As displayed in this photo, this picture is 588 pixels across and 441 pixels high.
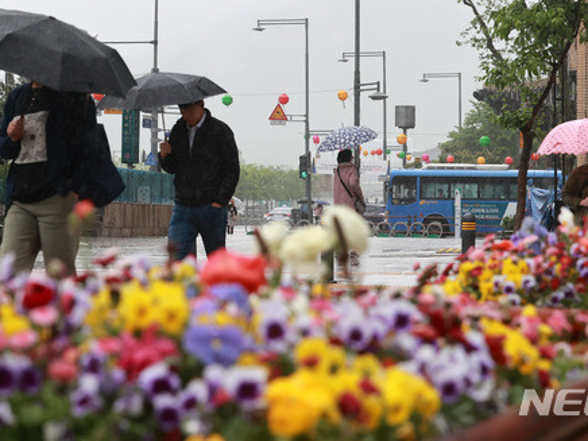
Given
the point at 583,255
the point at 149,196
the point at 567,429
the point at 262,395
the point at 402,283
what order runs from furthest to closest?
the point at 149,196 > the point at 402,283 > the point at 583,255 > the point at 567,429 > the point at 262,395

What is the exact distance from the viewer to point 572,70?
209 ft

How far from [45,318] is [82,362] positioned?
0.76 feet

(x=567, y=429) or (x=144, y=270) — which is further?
(x=144, y=270)

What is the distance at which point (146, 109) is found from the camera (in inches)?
742

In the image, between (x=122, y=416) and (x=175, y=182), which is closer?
(x=122, y=416)

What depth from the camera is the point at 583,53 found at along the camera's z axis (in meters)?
51.4

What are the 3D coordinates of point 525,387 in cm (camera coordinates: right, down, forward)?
(46, 33, 459)

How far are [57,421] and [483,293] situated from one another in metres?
5.00

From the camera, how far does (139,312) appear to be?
3927 millimetres

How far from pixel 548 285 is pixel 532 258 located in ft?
1.56

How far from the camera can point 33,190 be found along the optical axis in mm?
12115

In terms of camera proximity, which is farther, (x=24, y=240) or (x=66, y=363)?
(x=24, y=240)

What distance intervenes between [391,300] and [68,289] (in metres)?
0.88

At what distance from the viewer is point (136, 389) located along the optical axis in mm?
3545

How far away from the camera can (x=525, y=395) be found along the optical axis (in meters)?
4.45

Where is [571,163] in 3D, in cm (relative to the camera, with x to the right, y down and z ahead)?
(634, -130, 5304)

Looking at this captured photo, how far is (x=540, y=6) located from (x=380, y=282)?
497 inches

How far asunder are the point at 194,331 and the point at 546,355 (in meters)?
1.63

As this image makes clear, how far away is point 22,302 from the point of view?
4.17m

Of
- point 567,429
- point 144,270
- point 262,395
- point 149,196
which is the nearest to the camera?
point 262,395

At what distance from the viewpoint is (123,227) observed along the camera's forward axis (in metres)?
73.0

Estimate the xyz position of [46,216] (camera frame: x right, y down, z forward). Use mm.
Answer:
(-1307, -21, 12240)
